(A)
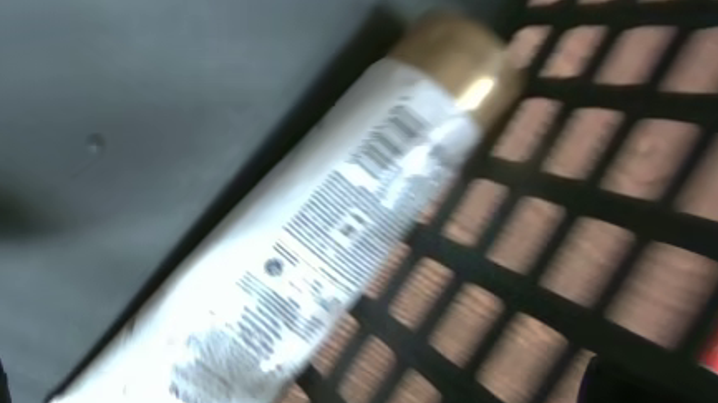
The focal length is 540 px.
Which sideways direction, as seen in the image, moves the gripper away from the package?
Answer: right
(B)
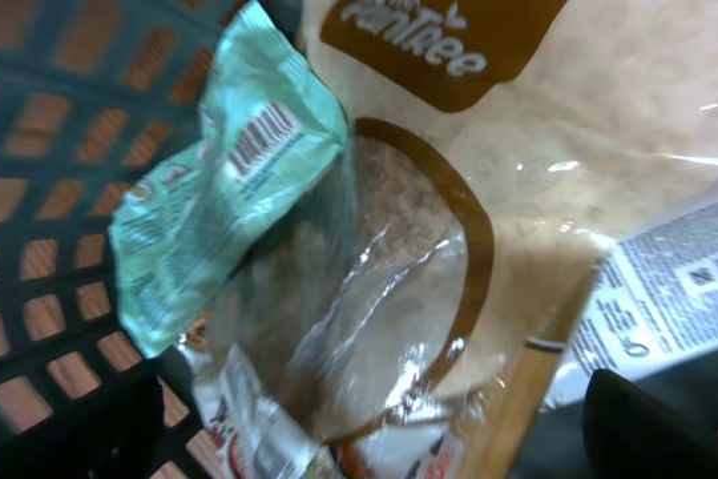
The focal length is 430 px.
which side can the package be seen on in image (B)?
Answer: right
